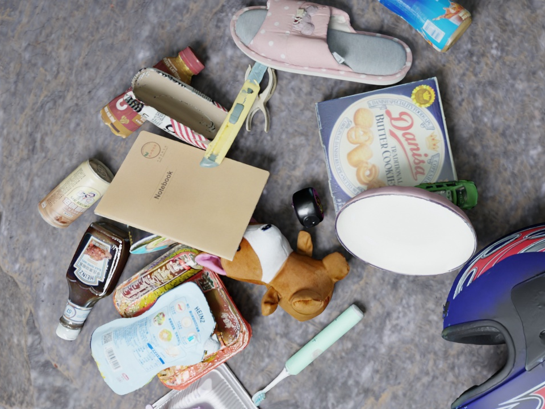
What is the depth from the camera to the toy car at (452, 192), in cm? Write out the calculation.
Edge pixels: (415, 186), (476, 186)
Real size parallel to the image plane ≈ 8.4 cm
Size in the image = 476 - 415 = 61 px
Focal length ≈ 520 px
Distance from the camera = focal length · real size / size in the image = 520 · 8.4 / 61 = 71.6 cm
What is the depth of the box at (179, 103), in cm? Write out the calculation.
Edge pixels: (132, 80), (218, 131)
Real size parallel to the image plane ≈ 14.9 cm
Size in the image = √((218 - 132)² + (131 - 80)²) = 100 px
Distance from the camera = focal length · real size / size in the image = 520 · 14.9 / 100 = 77.5 cm
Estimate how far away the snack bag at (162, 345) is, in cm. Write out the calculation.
Edge pixels: (97, 367), (211, 311)
Real size parallel to the image plane ≈ 18.3 cm
Size in the image = √((211 - 97)² + (367 - 311)²) = 127 px
Distance from the camera = focal length · real size / size in the image = 520 · 18.3 / 127 = 74.9 cm
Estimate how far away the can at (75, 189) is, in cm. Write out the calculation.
Edge pixels: (46, 221), (106, 166)
Real size parallel to the image plane ≈ 13.2 cm
Size in the image = √((106 - 46)² + (221 - 166)²) = 81 px
Distance from the camera = focal length · real size / size in the image = 520 · 13.2 / 81 = 84.7 cm
